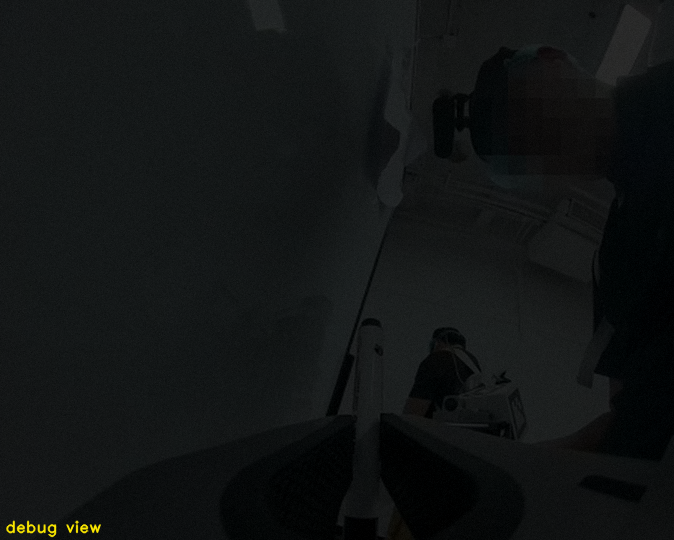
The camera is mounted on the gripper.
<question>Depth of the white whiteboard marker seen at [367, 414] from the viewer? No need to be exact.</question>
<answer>10 cm</answer>
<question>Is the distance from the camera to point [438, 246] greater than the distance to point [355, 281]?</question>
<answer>yes</answer>
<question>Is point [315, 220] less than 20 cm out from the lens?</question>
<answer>yes</answer>
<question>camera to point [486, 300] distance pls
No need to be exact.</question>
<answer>193 cm</answer>
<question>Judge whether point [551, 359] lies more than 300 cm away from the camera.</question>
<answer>no</answer>
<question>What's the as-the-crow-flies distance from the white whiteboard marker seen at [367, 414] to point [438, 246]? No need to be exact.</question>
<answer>254 cm</answer>
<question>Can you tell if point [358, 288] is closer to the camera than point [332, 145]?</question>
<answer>no</answer>
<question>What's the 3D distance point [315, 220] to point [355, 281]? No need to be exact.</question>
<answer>20 cm</answer>
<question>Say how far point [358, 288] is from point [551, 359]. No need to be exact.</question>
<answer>236 cm</answer>
